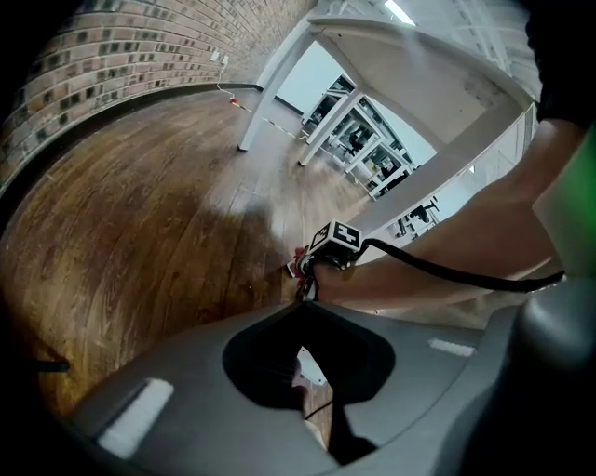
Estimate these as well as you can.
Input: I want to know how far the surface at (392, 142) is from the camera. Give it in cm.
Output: 339.5 centimeters.
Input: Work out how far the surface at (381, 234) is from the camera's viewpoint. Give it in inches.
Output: 55.6 inches.
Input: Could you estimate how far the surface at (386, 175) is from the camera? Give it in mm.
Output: 2322 millimeters.
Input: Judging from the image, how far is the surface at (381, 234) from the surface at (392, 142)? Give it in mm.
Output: 3894 millimeters.
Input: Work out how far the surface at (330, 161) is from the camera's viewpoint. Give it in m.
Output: 1.736 meters.
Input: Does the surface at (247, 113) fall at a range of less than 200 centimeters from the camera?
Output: Yes.
